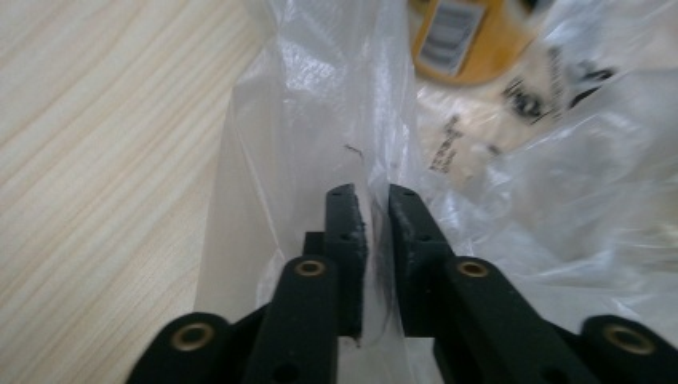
> Could you estimate how far the spot at pixel (515, 284) is from the camera? Tell me briefly.
Roughly 106 millimetres from the viewpoint.
> Could you estimate how far the spot at pixel (522, 55) is from the camera? Tell me briefly.
Roughly 146 millimetres from the viewpoint.
> Could you estimate how far the spot at pixel (432, 296) is from the camera? Tell me briefly.
Roughly 75 millimetres from the viewpoint.
> Could you estimate how far the spot at pixel (432, 92) is from the camera? Tell me briefly.
Roughly 147 millimetres from the viewpoint.
> Could you estimate how far the spot at pixel (99, 140) is from the camera? Tell me briefly.
Roughly 148 millimetres from the viewpoint.
